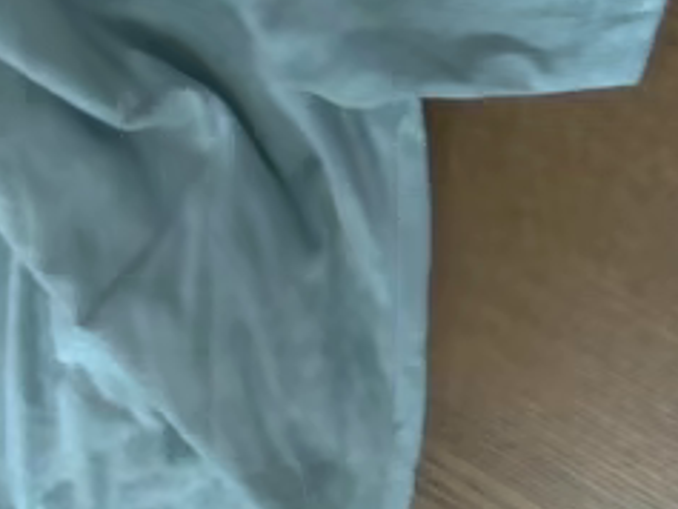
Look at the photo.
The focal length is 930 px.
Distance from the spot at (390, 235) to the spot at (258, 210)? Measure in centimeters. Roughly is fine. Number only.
4
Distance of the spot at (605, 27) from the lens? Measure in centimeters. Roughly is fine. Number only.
27
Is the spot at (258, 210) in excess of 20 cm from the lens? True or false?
True.
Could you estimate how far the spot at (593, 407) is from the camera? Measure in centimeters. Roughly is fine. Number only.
30
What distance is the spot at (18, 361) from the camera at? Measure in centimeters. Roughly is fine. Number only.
33
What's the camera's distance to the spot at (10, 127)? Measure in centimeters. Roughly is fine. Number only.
29
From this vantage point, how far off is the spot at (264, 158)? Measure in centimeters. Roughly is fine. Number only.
30
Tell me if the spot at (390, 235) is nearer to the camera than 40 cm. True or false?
True.
